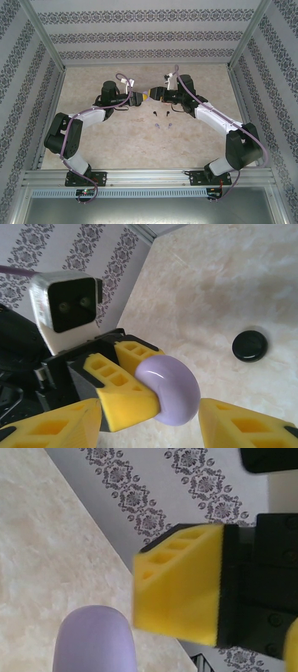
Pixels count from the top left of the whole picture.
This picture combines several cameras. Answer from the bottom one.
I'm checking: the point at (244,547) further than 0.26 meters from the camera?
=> No.
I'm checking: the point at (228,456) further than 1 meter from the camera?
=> No.
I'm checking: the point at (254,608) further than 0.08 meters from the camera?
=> Yes.
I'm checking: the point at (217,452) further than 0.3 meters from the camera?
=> Yes.
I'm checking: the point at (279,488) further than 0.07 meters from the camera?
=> Yes.
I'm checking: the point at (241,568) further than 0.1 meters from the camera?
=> Yes.
